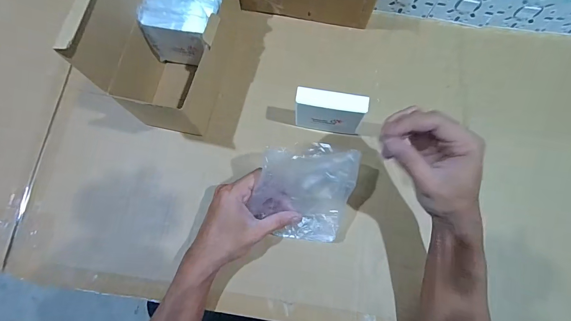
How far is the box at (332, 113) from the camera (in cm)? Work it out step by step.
Opposite edges: (295, 100), (368, 111)
Physical size ~ 9.6 cm
Size in pixels = sqrt((368 - 295)**2 + (111 - 100)**2) = 74 px
Focal length ~ 300 px
Depth = focal length * physical size / size in pixels = 300 * 9.6 / 74 = 38.9 cm
